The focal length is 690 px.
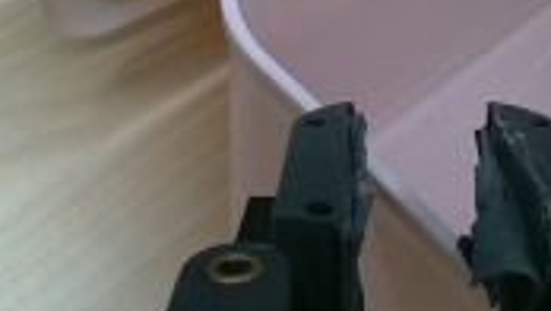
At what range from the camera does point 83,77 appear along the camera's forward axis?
0.869 feet

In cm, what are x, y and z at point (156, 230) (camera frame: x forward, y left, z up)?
(23.6, 3.8, -2.5)

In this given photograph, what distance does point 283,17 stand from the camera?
0.159 metres

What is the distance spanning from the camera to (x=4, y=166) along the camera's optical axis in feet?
0.803

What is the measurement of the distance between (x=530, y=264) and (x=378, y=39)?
0.136 m

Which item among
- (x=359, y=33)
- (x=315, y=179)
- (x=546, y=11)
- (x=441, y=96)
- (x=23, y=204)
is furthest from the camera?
(x=546, y=11)

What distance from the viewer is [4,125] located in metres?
0.253

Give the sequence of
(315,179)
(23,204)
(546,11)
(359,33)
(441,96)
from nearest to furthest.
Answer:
(315,179) < (359,33) < (23,204) < (441,96) < (546,11)

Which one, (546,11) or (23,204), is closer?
(23,204)

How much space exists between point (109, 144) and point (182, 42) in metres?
0.053

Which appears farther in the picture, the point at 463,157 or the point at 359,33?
the point at 463,157

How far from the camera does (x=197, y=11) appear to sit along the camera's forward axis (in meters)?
0.286

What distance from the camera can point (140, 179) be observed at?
0.245 meters

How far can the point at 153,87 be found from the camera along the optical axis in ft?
0.869

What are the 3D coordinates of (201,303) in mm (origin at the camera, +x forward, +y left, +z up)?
(68, 7, -14)

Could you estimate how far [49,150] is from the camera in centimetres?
24.8

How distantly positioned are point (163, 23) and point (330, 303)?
222 millimetres

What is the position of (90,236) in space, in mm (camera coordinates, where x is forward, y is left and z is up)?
(234, 59, -26)

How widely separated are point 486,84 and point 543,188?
0.206 m

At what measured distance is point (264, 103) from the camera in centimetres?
10.9

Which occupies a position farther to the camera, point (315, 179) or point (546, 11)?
point (546, 11)
